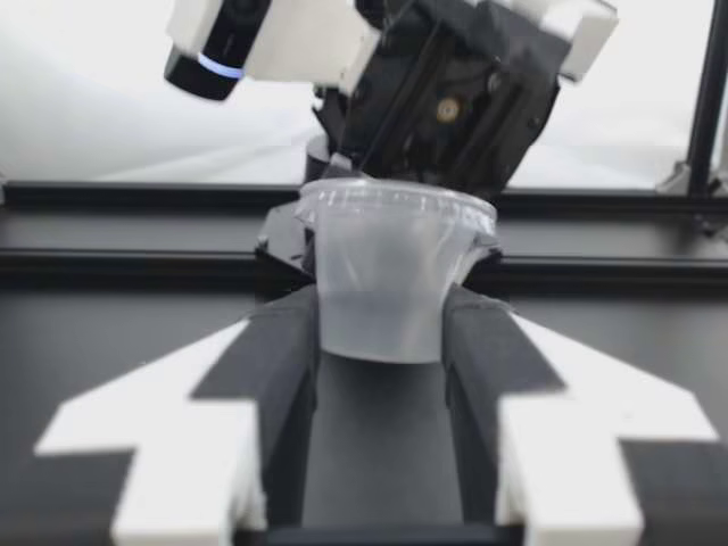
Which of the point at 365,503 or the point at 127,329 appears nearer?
the point at 365,503

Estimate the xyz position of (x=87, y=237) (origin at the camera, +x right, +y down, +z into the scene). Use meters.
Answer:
(-0.272, -0.029, 0.658)

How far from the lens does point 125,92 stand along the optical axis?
826 millimetres

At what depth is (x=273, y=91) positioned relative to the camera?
0.892 metres

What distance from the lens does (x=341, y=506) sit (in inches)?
13.93

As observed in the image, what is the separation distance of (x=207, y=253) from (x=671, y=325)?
0.360 meters

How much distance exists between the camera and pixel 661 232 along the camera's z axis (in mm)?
667

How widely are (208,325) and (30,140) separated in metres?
0.446

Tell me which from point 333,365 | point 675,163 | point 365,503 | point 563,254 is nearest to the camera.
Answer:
point 365,503

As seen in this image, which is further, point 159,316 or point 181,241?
point 181,241

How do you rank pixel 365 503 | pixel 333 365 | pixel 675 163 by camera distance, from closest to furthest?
1. pixel 365 503
2. pixel 333 365
3. pixel 675 163

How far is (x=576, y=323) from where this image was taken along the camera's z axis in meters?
0.513

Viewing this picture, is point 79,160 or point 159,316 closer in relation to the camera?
point 159,316

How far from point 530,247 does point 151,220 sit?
356 mm

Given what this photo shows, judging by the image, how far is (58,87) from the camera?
0.800 meters

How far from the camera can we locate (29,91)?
2.599 ft

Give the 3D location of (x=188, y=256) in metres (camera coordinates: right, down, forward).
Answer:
(-0.160, -0.010, 0.588)

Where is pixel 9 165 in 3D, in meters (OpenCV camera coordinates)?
(-0.422, -0.116, 0.810)

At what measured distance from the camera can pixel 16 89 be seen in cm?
78.7

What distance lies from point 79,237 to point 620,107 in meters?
0.572

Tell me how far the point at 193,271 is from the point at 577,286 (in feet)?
0.998

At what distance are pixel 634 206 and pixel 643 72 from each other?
0.160 m

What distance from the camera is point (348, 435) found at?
0.403 metres
